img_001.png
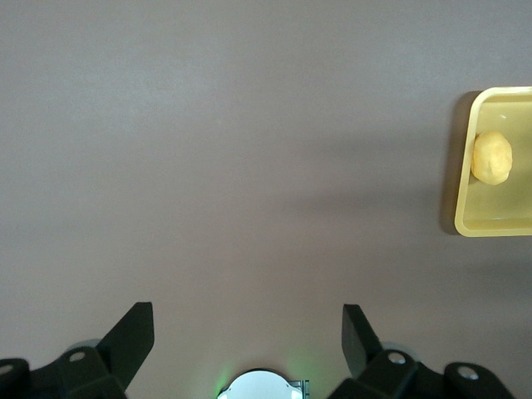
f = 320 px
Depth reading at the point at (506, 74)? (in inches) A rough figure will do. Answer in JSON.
{"value_in": 21}
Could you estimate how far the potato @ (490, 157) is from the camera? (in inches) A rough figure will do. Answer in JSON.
{"value_in": 21}
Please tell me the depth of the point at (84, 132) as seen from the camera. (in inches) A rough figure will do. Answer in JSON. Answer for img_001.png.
{"value_in": 22}
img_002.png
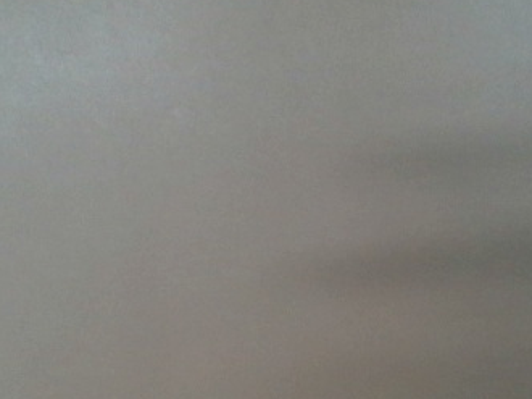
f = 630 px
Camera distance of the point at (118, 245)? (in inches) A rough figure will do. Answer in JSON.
{"value_in": 23}
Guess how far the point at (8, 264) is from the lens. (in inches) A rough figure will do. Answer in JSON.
{"value_in": 23}
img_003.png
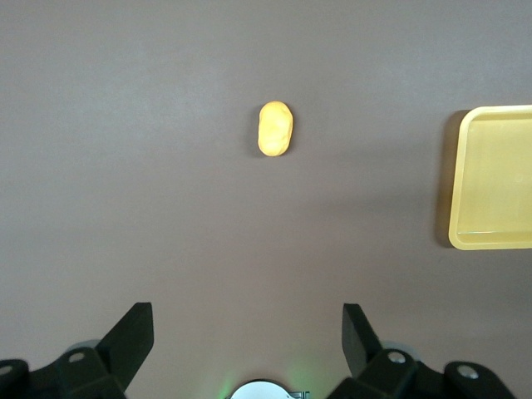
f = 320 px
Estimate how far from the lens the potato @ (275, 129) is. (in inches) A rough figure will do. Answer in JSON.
{"value_in": 21}
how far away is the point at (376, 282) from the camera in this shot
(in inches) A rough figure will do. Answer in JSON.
{"value_in": 25}
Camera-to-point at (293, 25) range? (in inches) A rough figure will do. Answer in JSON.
{"value_in": 21}
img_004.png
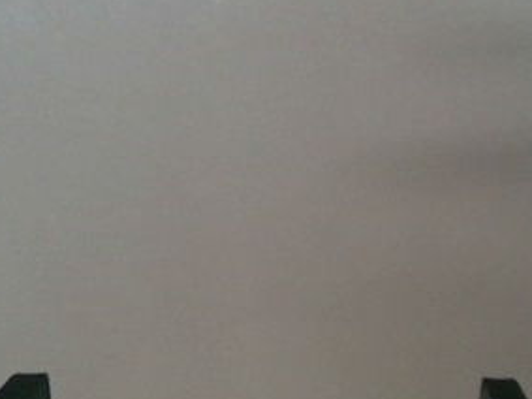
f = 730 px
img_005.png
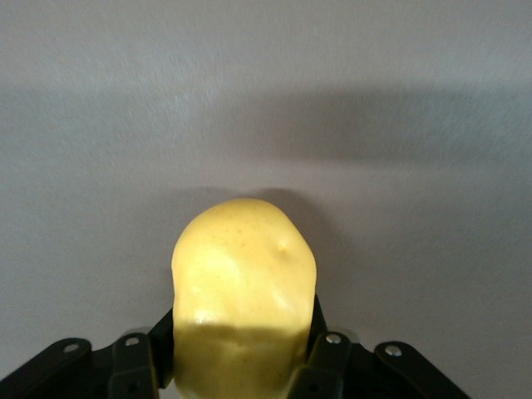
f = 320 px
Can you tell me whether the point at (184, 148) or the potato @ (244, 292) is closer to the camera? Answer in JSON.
{"value": "potato @ (244, 292)"}
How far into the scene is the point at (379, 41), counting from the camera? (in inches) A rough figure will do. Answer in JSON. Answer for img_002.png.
{"value_in": 22}
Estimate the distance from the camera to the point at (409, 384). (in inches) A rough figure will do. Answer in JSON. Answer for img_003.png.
{"value_in": 4}
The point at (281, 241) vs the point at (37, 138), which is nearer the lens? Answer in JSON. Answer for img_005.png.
{"value": "point at (281, 241)"}
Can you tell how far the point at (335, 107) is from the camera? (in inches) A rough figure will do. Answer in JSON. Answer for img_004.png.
{"value_in": 23}
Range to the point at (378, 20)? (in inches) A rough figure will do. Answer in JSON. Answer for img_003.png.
{"value_in": 21}
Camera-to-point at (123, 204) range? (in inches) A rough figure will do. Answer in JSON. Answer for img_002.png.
{"value_in": 23}
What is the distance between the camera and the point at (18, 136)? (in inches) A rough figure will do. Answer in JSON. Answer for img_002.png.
{"value_in": 22}
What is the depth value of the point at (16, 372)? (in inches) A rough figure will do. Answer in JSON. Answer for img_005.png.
{"value_in": 4}
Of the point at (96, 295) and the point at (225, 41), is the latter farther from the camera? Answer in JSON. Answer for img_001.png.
{"value": false}
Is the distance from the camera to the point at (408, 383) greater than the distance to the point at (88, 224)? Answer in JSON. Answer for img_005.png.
{"value": false}
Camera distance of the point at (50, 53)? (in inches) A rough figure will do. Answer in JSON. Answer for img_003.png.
{"value_in": 22}
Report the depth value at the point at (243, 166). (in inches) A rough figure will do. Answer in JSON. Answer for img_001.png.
{"value_in": 22}
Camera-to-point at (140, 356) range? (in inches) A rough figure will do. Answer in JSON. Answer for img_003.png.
{"value_in": 5}
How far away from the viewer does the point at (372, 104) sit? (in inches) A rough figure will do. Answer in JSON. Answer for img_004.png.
{"value_in": 23}
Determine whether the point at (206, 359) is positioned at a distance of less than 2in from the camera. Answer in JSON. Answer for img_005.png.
{"value": false}
